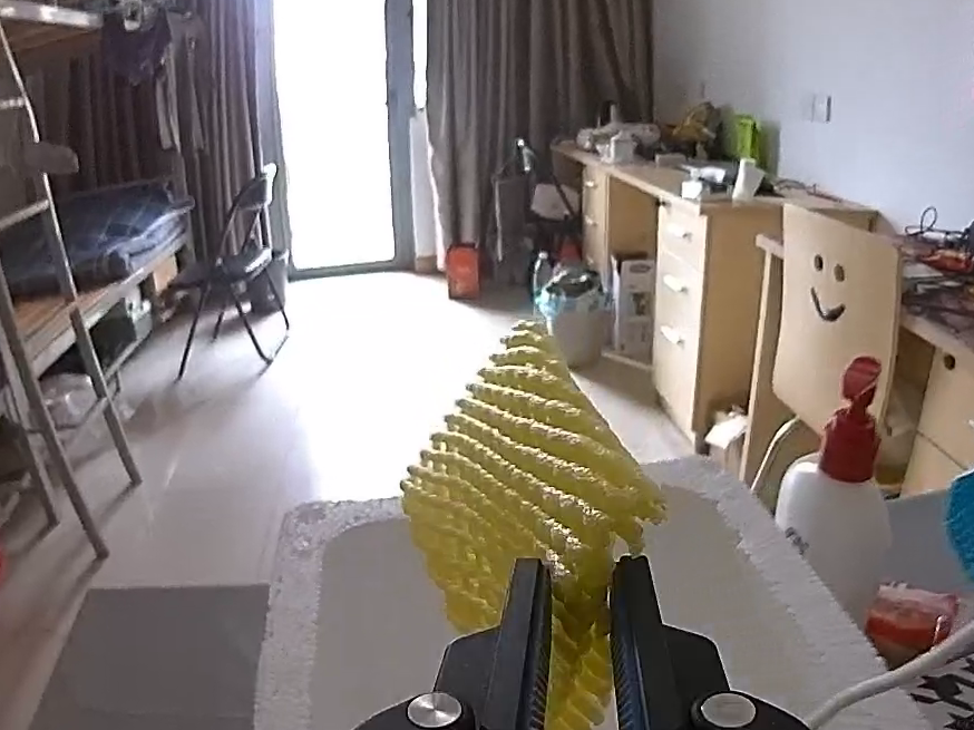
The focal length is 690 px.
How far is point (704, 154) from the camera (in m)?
2.593
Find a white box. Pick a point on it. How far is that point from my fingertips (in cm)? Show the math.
Where the fingertips would meet: pixel (574, 580), depth ≈ 13.1 cm
White box: pixel (630, 275), depth ≈ 246.7 cm
Ahead = object depth − fingertip depth = 246.7 − 13.1 = 233.6 cm
Right of the fingertips ≈ 20.0 cm
Down from the fingertips ≈ -49.1 cm
Distance = √(ahead² + right² + down²) = √(233.6² + 20.0² + (-49.1)²) = 239.5 cm
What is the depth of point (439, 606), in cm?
23.4
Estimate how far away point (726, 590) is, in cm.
23.3
